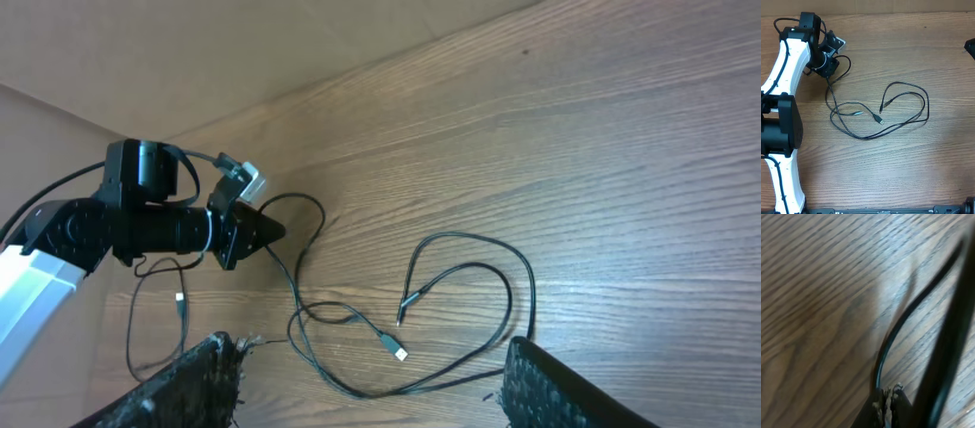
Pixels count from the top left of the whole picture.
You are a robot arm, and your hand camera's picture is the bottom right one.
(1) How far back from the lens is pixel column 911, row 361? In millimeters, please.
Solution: I'd estimate 162 millimeters.
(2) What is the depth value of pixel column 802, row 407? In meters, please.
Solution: Estimated at 0.168 meters.
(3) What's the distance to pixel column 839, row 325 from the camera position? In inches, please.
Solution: Roughly 6.2 inches.
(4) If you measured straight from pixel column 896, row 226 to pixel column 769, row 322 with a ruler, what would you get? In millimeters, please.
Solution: roughly 106 millimeters
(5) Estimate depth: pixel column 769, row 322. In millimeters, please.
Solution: Roughly 157 millimeters.
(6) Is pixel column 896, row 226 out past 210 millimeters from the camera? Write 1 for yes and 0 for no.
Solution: 0
